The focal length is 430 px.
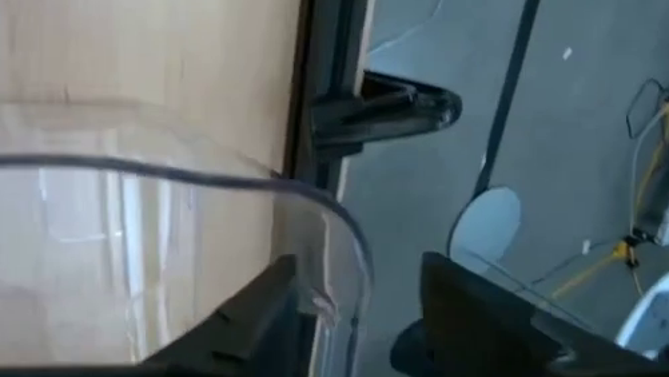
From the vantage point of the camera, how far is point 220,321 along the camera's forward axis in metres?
0.07

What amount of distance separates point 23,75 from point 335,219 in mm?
134

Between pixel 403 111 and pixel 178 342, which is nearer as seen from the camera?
pixel 178 342

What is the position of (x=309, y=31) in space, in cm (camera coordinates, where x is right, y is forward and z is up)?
(-1.1, 18.1, 6.5)

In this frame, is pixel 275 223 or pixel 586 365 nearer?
pixel 586 365

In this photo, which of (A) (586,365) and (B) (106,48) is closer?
(A) (586,365)

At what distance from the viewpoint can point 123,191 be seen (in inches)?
6.46

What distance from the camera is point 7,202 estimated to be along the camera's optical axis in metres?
0.14

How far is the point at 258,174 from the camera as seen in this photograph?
191mm

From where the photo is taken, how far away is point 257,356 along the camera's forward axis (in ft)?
0.20

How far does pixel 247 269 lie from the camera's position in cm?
20.7

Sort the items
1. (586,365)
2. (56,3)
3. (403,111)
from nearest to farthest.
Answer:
(586,365) < (56,3) < (403,111)

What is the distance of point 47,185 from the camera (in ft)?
0.49

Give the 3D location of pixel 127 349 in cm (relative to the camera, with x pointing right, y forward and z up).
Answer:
(-9.4, 18.9, -7.3)

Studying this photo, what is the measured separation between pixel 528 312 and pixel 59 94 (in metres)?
0.15

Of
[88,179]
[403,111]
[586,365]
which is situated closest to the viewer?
[586,365]

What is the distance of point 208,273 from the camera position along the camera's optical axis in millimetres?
197

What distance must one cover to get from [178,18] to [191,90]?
0.03 meters

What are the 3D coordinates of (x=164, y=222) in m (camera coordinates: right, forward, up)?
(-0.071, 0.178, -0.014)

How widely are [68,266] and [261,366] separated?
135 millimetres

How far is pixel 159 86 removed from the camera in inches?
6.21

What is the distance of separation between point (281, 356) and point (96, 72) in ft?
0.40

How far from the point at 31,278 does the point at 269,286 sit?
0.13m
